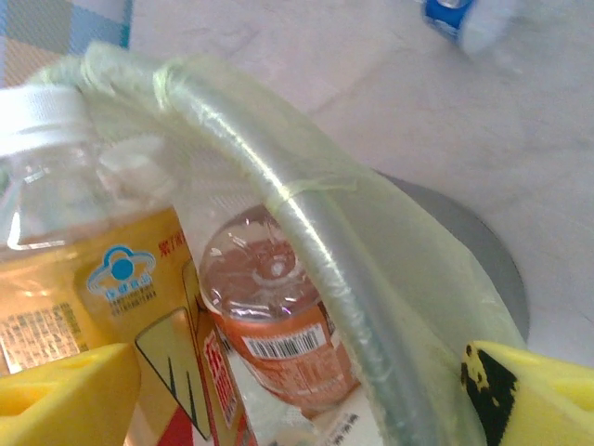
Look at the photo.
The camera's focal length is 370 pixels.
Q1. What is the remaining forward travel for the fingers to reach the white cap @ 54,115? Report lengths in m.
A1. about 0.049 m

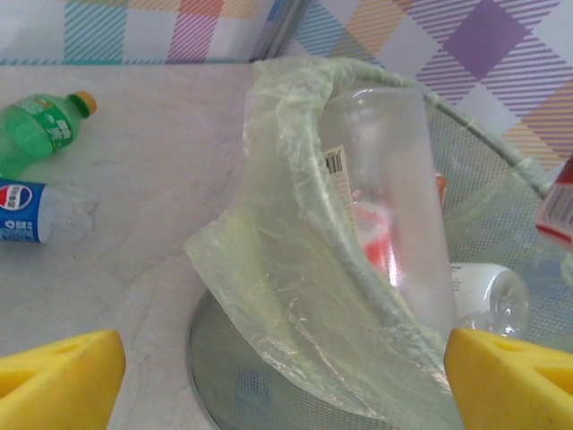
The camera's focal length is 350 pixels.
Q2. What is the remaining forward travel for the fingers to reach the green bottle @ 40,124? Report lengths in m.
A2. about 0.302 m

